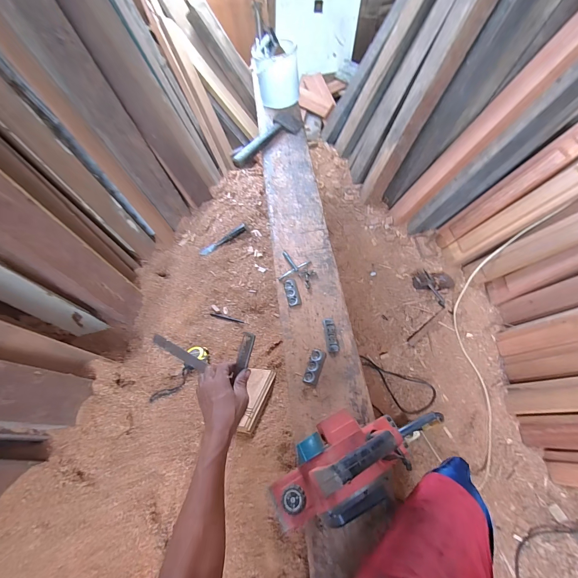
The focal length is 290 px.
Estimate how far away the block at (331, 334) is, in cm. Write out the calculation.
Edge pixels: (327, 318), (334, 354)
Physical size parallel to the image plane ≈ 9.0 cm
Size in pixels = √((334 - 327)² + (354 - 318)²) = 37 px
Depth = focal length · physical size / size in pixels = 290 · 9.0 / 37 = 70.5 cm
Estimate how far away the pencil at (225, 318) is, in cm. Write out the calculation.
Edge pixels: (209, 313), (244, 323)
Physical size parallel to the image plane ≈ 12.0 cm
Size in pixels = √((244 - 209)² + (323 - 313)²) = 36 px
Depth = focal length · physical size / size in pixels = 290 · 12.0 / 36 = 96.7 cm
